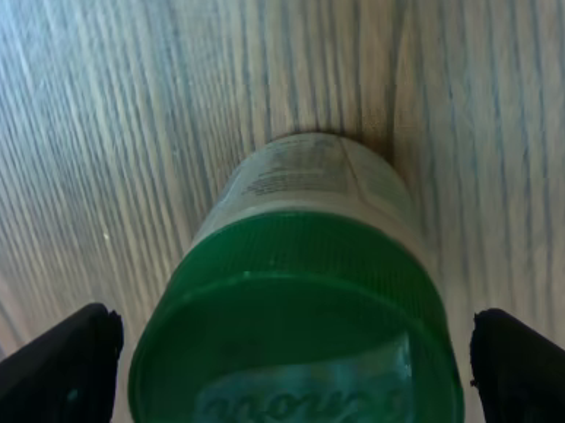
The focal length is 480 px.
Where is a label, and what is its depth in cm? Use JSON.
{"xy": [355, 388], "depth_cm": 8.6}
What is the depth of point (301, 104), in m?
0.157
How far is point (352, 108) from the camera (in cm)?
15.6
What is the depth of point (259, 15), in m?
0.149
